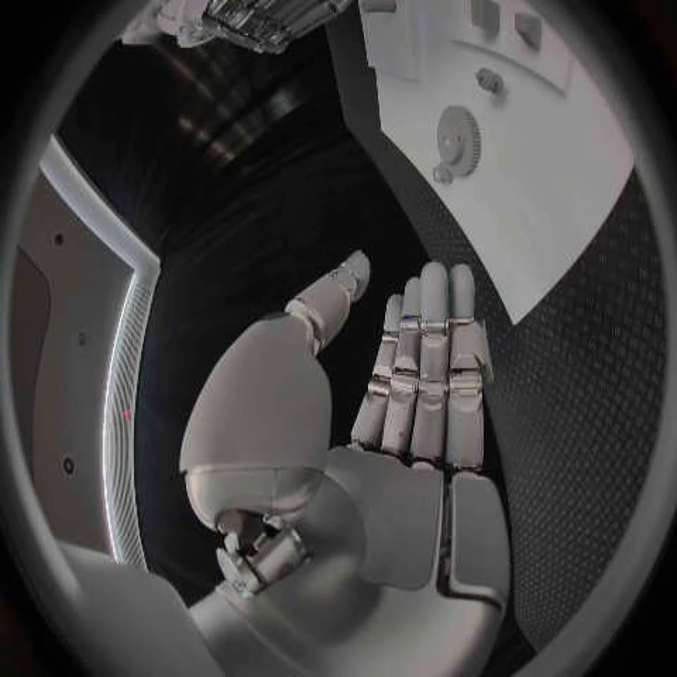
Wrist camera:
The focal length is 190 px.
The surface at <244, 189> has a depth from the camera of 48.0 inches.
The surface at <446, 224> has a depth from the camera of 9.1 inches.
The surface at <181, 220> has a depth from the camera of 47.5 inches.
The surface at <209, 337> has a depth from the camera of 34.3 inches.
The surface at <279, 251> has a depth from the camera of 37.4 inches.
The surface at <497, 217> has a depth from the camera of 5.3 inches.
